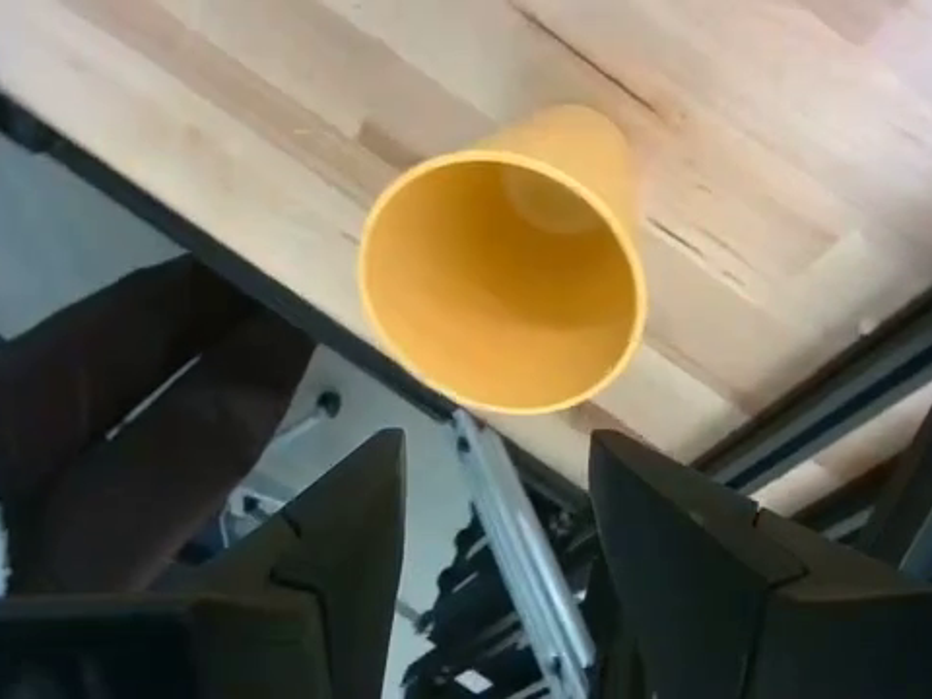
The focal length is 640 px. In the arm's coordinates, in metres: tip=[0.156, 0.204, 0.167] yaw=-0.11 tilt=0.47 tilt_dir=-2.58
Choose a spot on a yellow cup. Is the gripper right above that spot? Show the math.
Yellow cup: at (501, 265)
Going straight down, the gripper lands at: (652, 139)
Offset right in the picture ≈ -0.043 m
Offset up in the picture ≈ -0.038 m
Picture right, in the arm's axes = (cos(yaw), sin(yaw)) = (cos(-0.11), sin(-0.11)) = (0.994, -0.110)
Picture up, in the arm's axes = (-sin(yaw), cos(yaw)) = (0.110, 0.994)
Move = offset right × picture right + offset up × picture up = -0.043 × (0.994, -0.110) + (-0.038) × (0.110, 0.994) = (-0.047, -0.033) m
New position = tip + move = (0.156, 0.204) + (-0.047, -0.033) = (0.109, 0.171) m
Distance to move = √((-0.047)² + (-0.033)²) = 0.057 m
Lined up (within 0.02 m)? 0.057 ≥ 0.02, so no
